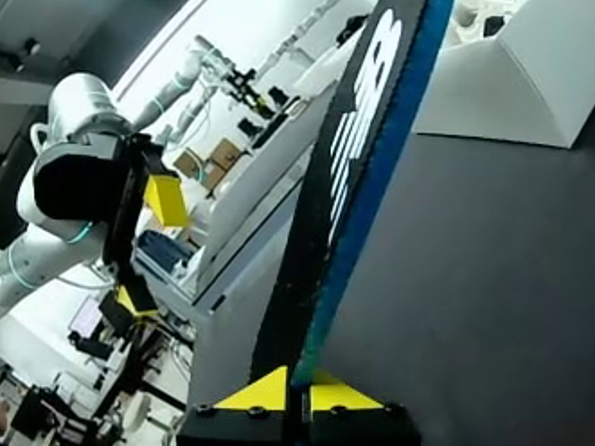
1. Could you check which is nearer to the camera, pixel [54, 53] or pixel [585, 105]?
pixel [585, 105]
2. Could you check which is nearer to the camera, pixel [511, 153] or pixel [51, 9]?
pixel [511, 153]
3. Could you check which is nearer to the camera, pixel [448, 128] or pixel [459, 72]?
pixel [459, 72]
